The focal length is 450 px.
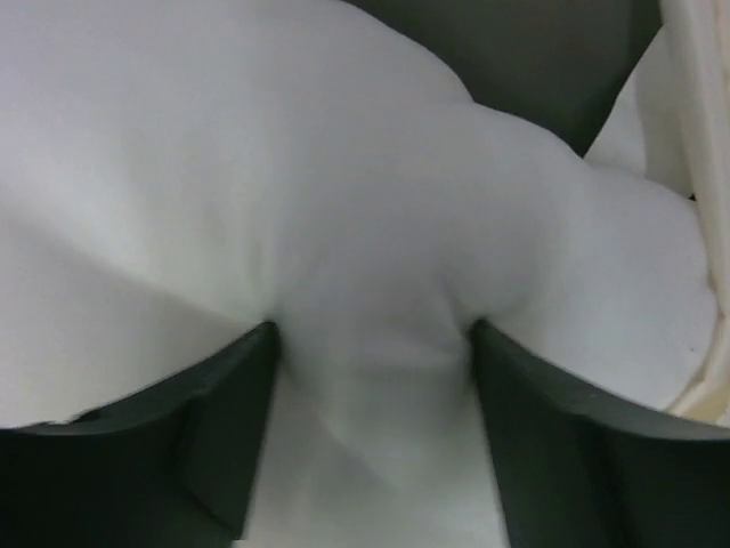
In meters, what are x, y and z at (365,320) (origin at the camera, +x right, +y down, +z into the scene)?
(-0.002, 0.013, 0.133)

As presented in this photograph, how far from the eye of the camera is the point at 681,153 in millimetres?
183

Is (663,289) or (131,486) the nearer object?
(131,486)

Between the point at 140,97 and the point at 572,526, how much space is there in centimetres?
14.8

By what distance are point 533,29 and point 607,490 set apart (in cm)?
21.1

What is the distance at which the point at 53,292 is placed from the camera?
0.146 m

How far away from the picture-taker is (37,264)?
14.4 centimetres

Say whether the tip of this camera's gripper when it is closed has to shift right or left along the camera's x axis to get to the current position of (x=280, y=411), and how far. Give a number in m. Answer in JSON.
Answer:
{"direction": "left", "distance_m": 0.030}

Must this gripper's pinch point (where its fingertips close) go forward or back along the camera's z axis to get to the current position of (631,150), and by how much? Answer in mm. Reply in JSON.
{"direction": "forward", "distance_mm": 40}

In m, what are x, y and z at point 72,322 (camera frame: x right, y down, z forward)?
(-0.099, 0.016, 0.146)

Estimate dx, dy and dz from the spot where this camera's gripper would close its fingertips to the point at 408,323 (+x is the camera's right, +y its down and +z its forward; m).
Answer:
(0.010, -0.005, -0.016)

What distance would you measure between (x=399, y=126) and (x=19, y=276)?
0.132m

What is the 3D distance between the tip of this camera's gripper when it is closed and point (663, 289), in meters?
0.100

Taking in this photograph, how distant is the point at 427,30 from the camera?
0.721 feet

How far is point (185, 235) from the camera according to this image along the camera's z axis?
5.41 inches

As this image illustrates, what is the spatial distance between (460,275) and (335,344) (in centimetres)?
4.3

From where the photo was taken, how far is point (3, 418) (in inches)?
5.55

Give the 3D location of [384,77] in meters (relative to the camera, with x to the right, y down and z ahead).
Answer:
(0.004, -0.063, 0.141)

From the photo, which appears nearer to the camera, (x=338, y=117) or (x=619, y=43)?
(x=338, y=117)

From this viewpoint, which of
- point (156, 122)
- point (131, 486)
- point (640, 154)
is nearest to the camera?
point (131, 486)

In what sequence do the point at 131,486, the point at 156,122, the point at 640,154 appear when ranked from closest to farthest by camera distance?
the point at 131,486 < the point at 156,122 < the point at 640,154

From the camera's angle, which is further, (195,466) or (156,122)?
(156,122)

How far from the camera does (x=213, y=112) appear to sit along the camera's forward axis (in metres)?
0.131

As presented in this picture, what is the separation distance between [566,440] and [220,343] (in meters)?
0.110

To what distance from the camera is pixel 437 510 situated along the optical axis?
0.143 metres

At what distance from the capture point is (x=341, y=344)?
133 millimetres

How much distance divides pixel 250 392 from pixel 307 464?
0.136 feet
